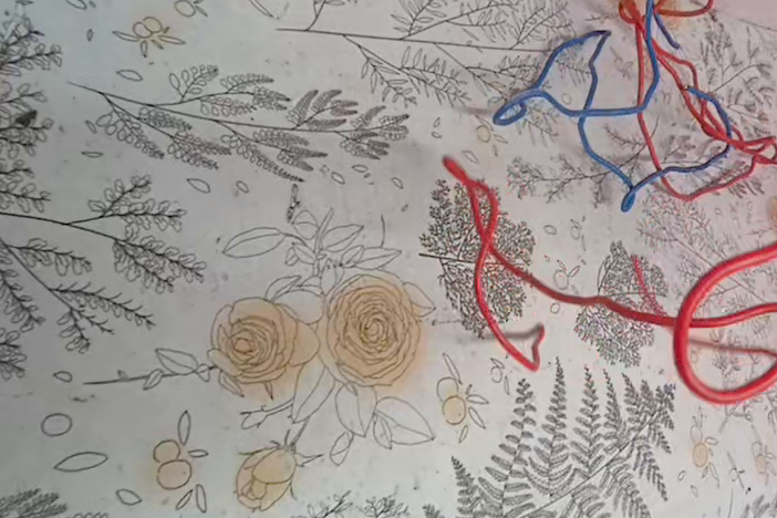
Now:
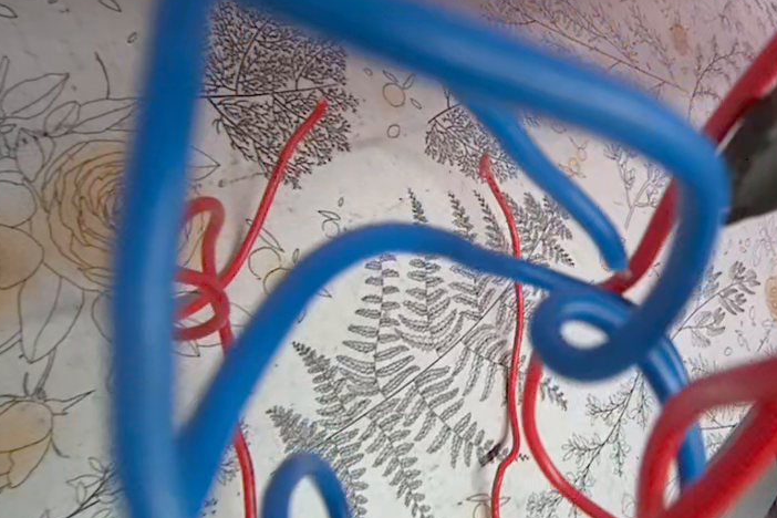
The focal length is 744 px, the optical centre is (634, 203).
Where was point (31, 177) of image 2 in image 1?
[325, 292]
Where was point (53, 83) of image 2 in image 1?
[353, 231]
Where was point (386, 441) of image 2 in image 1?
out of view
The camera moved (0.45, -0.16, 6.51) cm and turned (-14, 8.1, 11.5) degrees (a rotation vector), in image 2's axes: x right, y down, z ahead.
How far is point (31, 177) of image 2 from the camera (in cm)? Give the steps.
Same point in image 1: (325, 292)
Lens distortion: small
Without the rotation = (325, 292) rotated by (14, -8.1, -11.5) degrees = (205, 185)
Parallax in x = 205 − 31 = 174 px
Pixels from centre = 205 − 634 = -429 px
Depth = (focal length × move right − pixels from centre × move ahead) / parallax = (744 × 0.45 − (-429) × 6.51) / 174 = (334.8 − (-2792.79)) / 174 = 3127.59 / 174 = 18.0 cm
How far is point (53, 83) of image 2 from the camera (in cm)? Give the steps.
Same point in image 1: (353, 231)
Lens distortion: small
Without the rotation = (353, 231) rotated by (14, -8.1, -11.5) degrees = (215, 116)
Parallax in x = 215 − 53 = 162 px
Pixels from centre = 215 − 634 = -419 px
Depth = (focal length × move right − pixels from centre × move ahead) / parallax = (744 × 0.45 − (-419) × 6.51) / 162 = (334.8 − (-2727.69)) / 162 = 3062.49 / 162 = 18.9 cm
